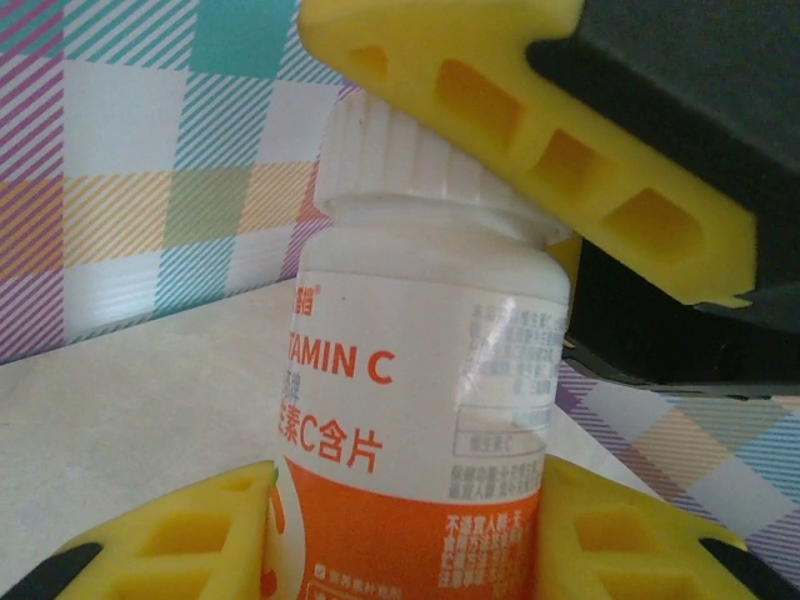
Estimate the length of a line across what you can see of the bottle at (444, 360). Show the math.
Actual span ≈ 4.2 cm
Edge pixels: (290, 342), (556, 374)
Span in the image = √((556 − 290)² + (374 − 342)²) = 268 px
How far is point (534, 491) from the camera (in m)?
0.076
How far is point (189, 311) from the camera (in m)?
0.537
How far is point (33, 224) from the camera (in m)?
0.370
